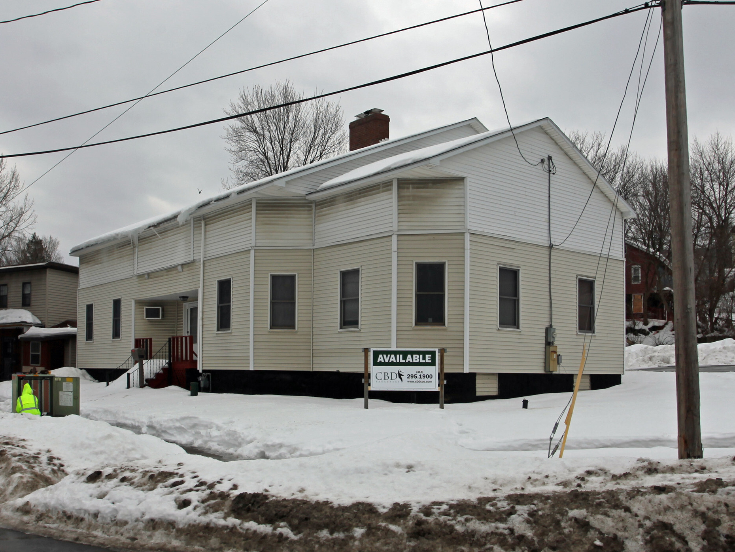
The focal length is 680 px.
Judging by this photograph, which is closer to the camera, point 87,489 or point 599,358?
point 87,489

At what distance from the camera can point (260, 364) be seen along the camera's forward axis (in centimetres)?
1780

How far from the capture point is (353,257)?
1688 centimetres

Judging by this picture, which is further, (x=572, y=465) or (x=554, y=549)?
(x=572, y=465)

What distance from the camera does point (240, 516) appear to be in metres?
6.50

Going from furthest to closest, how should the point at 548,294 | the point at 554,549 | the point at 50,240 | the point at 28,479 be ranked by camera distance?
the point at 50,240 > the point at 548,294 > the point at 28,479 > the point at 554,549

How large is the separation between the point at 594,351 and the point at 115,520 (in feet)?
47.6

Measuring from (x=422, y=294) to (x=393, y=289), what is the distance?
0.68 m

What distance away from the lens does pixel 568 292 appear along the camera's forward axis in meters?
18.0

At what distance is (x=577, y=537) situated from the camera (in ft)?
18.0

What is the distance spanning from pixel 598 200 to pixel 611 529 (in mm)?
15031

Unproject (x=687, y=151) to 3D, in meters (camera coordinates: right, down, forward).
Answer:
(3.99, -1.55, 8.45)

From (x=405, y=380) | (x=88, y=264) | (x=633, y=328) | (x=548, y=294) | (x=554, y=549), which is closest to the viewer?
(x=554, y=549)

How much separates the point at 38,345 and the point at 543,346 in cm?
2527

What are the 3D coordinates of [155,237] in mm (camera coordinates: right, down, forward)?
(-6994, -1262, 22663)

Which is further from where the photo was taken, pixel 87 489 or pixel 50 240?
pixel 50 240

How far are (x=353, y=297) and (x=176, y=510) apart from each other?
10.4 metres

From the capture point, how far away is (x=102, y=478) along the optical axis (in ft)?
26.0

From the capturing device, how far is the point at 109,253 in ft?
85.1

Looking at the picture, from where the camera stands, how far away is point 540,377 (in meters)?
17.3

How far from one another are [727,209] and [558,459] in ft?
136

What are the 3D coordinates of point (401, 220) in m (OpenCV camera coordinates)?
(0.80, -1.30, 15.98)

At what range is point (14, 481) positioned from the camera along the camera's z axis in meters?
8.53
